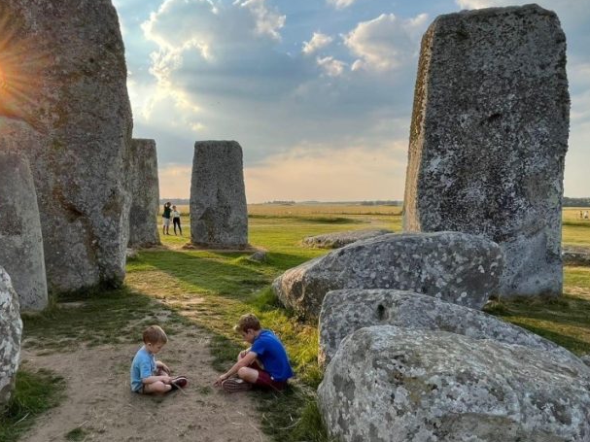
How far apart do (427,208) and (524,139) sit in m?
1.92

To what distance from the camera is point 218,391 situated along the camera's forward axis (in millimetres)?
4223

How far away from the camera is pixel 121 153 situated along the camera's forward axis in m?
8.18

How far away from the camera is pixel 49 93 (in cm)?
749

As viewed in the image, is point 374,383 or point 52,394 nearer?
point 374,383

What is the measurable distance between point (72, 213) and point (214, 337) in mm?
3839

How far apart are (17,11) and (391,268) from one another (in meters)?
7.39

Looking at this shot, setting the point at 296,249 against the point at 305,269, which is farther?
the point at 296,249

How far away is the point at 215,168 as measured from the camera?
623 inches

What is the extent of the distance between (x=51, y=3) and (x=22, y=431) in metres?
7.23

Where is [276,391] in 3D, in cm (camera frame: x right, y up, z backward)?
(-19, -156, -425)

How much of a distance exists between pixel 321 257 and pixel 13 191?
452cm

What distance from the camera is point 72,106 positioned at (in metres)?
7.65

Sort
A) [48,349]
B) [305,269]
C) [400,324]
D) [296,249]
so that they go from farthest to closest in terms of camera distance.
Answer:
[296,249]
[305,269]
[48,349]
[400,324]

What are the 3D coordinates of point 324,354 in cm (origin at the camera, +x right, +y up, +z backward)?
(25, -128, -455)

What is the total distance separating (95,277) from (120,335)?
8.73 ft

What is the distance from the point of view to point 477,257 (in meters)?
6.07

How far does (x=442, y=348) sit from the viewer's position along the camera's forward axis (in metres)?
3.09

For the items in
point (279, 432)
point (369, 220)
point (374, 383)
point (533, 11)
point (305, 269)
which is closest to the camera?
point (374, 383)

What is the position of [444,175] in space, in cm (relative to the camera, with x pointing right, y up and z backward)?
(247, 78, -827)

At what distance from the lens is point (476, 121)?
27.0 feet

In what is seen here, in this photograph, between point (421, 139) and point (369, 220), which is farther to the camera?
point (369, 220)

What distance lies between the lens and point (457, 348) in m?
3.14
